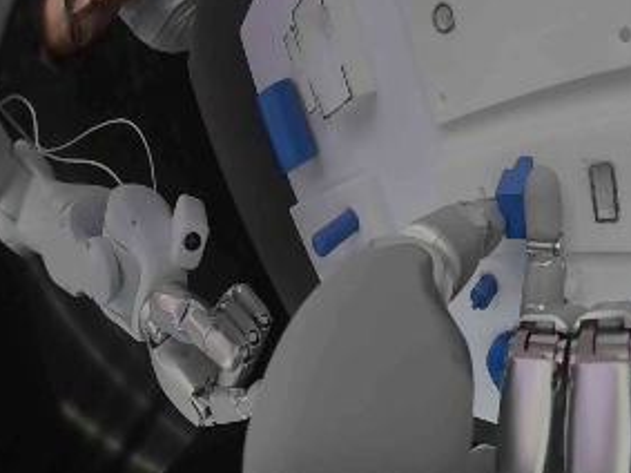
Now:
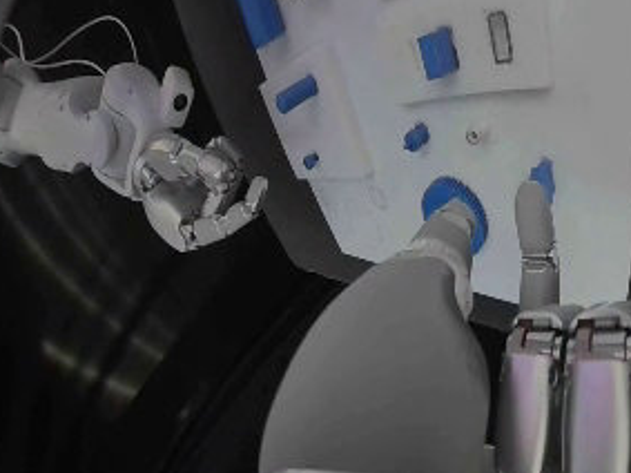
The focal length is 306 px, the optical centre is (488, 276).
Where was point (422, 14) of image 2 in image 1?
[498, 155]
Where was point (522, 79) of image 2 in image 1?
[629, 241]
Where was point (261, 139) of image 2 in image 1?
[293, 260]
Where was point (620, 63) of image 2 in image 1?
out of view
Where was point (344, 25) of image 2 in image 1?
[392, 157]
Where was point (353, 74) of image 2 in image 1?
[403, 214]
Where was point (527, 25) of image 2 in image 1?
out of view
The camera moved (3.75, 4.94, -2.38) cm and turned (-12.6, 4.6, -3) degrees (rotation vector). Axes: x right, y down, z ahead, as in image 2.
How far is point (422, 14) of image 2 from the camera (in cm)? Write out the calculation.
In image 1: (498, 155)
Lens distortion: too large to triangulate
Estimated depth: about 15.8 cm
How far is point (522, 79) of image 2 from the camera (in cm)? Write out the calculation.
In image 1: (629, 241)
Lens distortion: too large to triangulate
Estimated depth: about 15.6 cm
